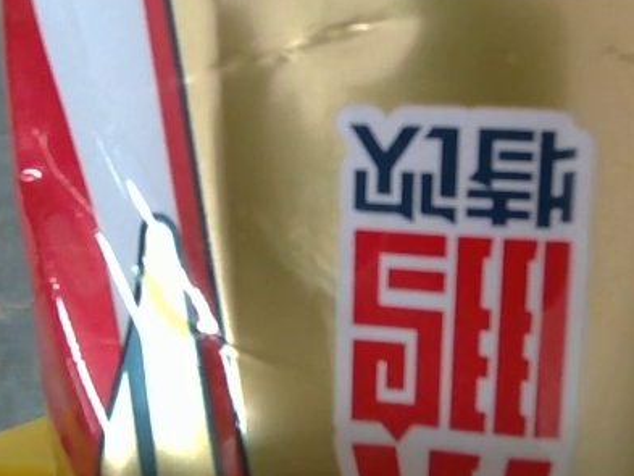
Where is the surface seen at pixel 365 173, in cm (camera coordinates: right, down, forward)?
(0.4, -0.5, 5.2)

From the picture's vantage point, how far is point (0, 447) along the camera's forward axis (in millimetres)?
77

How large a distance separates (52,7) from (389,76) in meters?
0.030

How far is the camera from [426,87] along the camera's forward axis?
5.0 cm

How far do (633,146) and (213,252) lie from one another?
0.036 metres

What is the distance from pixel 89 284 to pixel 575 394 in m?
0.043

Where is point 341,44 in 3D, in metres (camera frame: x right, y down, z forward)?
(0.002, -0.016, 0.051)

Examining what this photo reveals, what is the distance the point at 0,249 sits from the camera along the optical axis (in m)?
0.432

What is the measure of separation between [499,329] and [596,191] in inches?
0.54

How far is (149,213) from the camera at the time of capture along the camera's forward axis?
55 mm

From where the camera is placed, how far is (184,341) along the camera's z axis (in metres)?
0.056

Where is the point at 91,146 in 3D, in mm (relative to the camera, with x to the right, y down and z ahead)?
(-20, -8, 55)

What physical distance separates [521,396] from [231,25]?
0.039 meters

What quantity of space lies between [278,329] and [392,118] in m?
0.020

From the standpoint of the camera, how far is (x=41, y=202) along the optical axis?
5.7cm

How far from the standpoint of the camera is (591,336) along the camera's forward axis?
52 mm

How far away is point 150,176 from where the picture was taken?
54mm

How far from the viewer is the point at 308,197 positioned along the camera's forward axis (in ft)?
0.172
